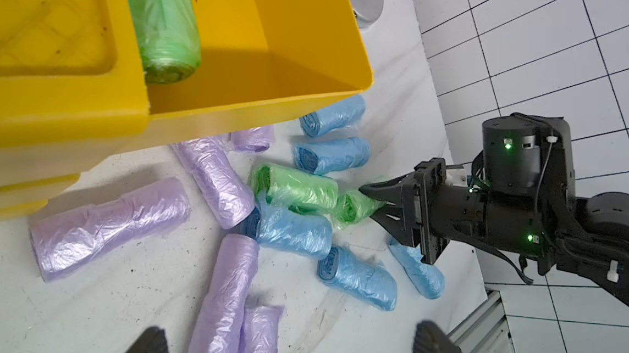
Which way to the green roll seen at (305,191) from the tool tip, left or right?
From what I can see, right.

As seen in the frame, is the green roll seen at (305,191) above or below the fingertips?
In the frame, the green roll seen at (305,191) is above the fingertips.

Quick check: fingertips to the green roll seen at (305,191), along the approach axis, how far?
I'd say 0.273 metres.

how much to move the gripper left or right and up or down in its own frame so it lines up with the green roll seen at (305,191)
It's 0.027 metres right and 0.155 metres down.

